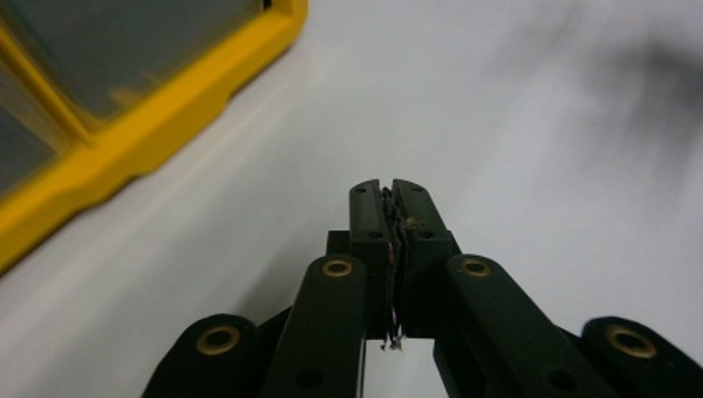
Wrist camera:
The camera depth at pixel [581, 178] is 20cm.
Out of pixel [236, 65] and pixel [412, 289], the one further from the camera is pixel [236, 65].
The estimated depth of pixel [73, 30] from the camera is 12cm.
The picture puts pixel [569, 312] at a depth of 16cm.
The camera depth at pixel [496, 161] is 19cm.
